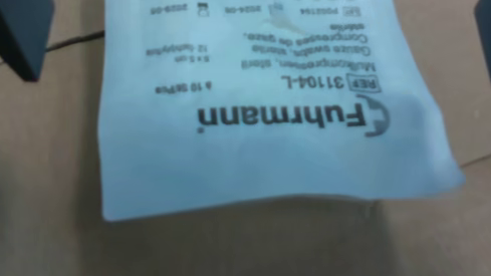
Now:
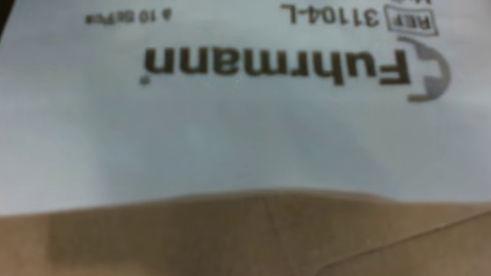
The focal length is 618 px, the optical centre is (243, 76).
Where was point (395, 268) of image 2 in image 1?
[420, 201]
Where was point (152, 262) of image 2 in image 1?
[265, 206]
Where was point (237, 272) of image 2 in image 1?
[320, 209]
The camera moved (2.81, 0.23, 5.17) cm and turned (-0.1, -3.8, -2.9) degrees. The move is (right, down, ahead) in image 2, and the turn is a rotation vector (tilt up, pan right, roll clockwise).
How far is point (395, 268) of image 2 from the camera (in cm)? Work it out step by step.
Same point in image 1: (420, 201)
Lens distortion: small
Without the rotation = (420, 201) rotated by (0.1, 3.8, 2.9) degrees = (458, 213)
Disparity in x = 458 - 395 = 63 px
Pixels from centre = 458 - 243 = 215 px
Depth = (focal length · move right - pixels from centre · move ahead) / disparity = (618 · 2.81 - 215 · 5.17) / 63 = (1736.58 - 1111.55) / 63 = 625.03 / 63 = 9.9 cm
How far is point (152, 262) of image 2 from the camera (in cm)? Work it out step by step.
Same point in image 1: (265, 206)
Lens distortion: small
Without the rotation = (265, 206) rotated by (0.1, 3.8, 2.9) degrees = (300, 207)
Disparity in x = 300 - 152 = 148 px
Pixels from centre = 300 - 243 = 57 px
Depth = (focal length · move right - pixels from centre · move ahead) / disparity = (618 · 2.81 - 57 · 5.17) / 148 = (1736.58 - 294.69) / 148 = 1441.89 / 148 = 9.7 cm
